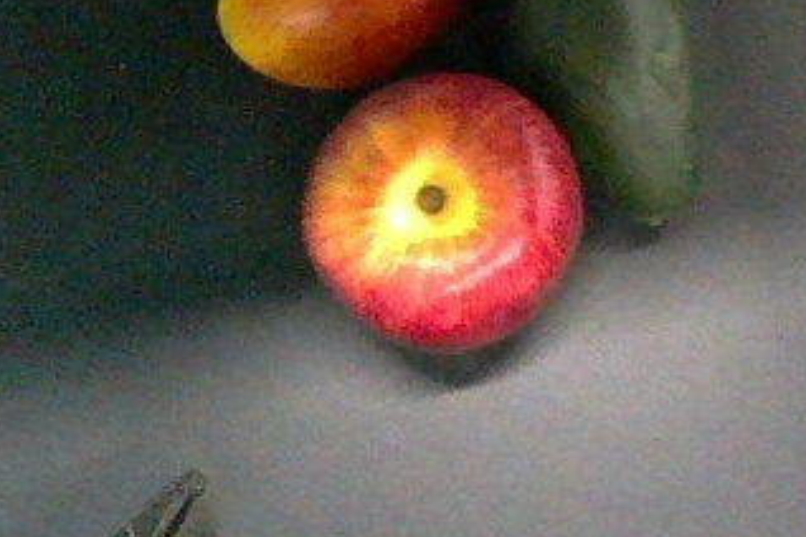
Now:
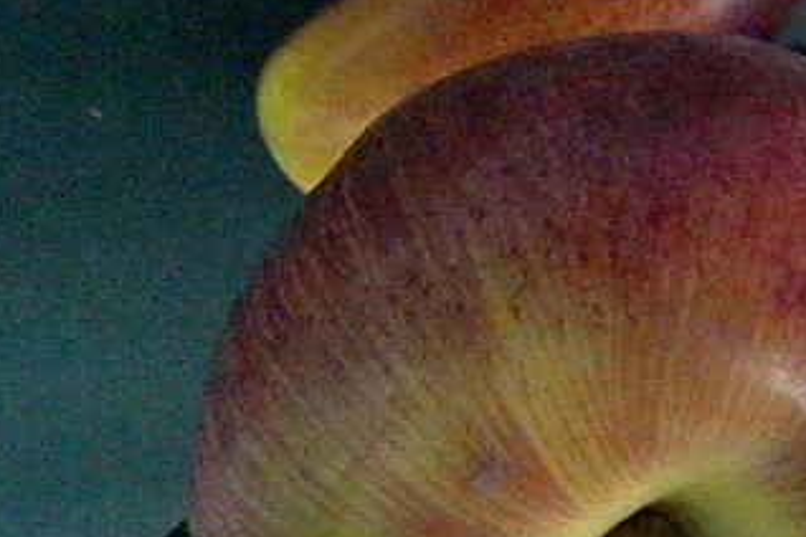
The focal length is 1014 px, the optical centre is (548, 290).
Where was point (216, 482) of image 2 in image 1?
on the gripper
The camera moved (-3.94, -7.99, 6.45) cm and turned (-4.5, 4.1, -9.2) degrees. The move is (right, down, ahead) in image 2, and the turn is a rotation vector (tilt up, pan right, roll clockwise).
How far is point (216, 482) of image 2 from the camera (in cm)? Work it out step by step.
In image 1: it moves with the camera, so can't triangulate
Depth by eye ≈ 7.2 cm
